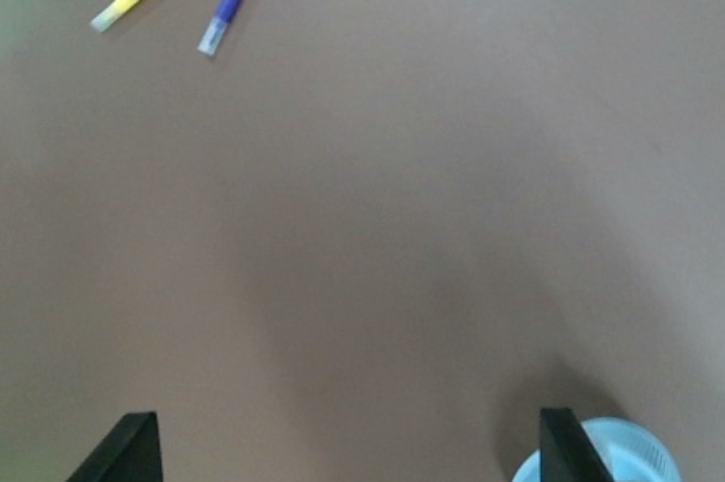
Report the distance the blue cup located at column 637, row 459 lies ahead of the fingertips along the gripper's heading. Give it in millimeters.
185 mm
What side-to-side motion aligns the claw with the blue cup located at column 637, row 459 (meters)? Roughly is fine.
right: 0.15 m
